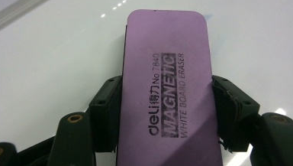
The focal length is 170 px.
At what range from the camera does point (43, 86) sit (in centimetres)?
12.8

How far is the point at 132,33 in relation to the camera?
0.10 metres

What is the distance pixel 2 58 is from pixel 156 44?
132 millimetres

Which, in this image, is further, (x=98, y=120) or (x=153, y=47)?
(x=153, y=47)

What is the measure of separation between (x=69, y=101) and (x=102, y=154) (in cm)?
4.6

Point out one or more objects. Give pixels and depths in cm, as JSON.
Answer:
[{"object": "purple eraser", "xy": [168, 94], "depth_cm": 8.3}]

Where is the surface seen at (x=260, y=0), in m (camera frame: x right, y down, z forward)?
(0.102, -0.074, 0.145)

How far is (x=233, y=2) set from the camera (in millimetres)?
146

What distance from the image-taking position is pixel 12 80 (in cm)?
13.0

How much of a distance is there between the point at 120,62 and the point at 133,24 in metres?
0.04

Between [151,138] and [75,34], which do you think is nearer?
[151,138]

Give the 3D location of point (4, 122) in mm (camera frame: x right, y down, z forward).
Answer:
(-101, 28, 120)

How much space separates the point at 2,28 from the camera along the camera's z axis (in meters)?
0.15

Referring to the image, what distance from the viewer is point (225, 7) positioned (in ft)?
0.47

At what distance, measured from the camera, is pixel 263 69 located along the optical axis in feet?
0.41

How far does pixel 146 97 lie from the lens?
82 millimetres

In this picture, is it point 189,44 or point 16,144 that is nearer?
point 189,44
